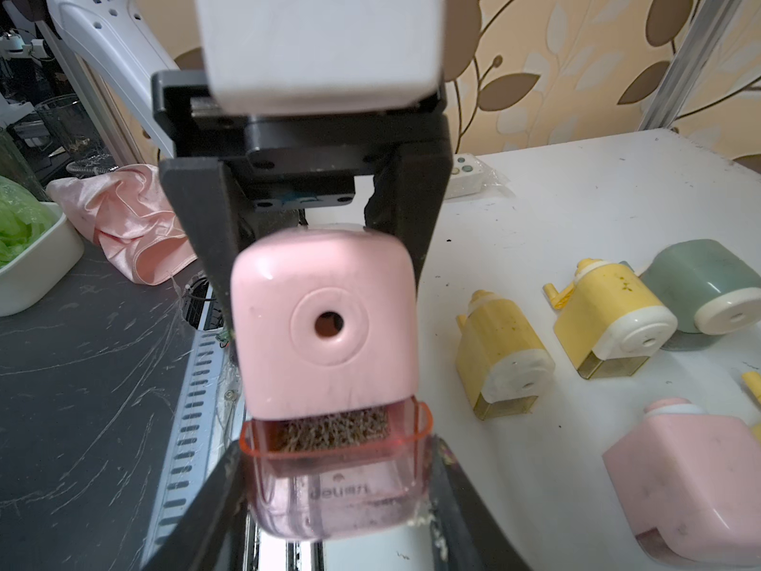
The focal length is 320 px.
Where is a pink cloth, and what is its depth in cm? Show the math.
Pixel: (125, 222)
Opposite edges: (99, 175), (148, 285)
Apparent size = √((148 − 99)² + (285 − 175)²) = 120 px
Real size ≈ 17.6 cm
Depth = focal length × real size ÷ apparent size = 320 × 17.6 ÷ 120 = 46.9 cm
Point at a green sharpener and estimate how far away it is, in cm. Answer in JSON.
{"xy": [708, 291], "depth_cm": 26.5}
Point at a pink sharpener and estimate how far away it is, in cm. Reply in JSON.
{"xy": [325, 326], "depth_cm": 9.1}
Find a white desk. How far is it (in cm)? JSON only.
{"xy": [565, 207], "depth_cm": 46.7}
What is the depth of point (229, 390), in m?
0.320
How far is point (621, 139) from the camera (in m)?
0.585
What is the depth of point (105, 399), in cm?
32.6
